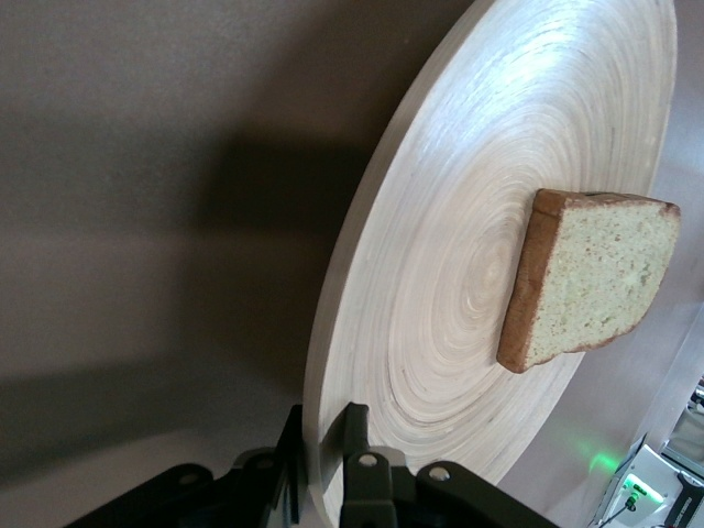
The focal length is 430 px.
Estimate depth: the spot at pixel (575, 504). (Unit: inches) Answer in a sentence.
The depth of the spot at pixel (575, 504) is 32.8 inches.
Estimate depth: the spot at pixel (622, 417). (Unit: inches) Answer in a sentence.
The depth of the spot at pixel (622, 417) is 31.0 inches.
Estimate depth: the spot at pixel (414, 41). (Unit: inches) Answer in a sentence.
The depth of the spot at pixel (414, 41) is 6.3 inches.
